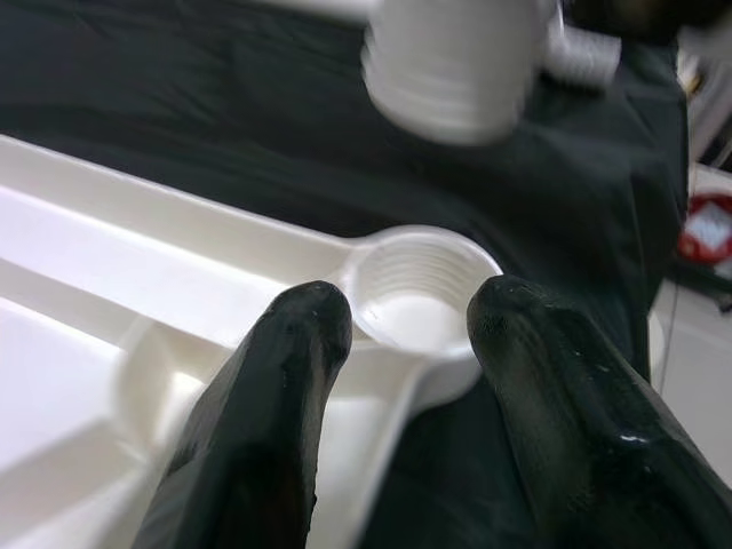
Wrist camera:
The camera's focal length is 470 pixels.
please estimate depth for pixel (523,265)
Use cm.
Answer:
22.0 cm.
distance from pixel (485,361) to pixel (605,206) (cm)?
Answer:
19.6 cm.
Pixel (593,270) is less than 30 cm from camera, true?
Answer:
Yes.
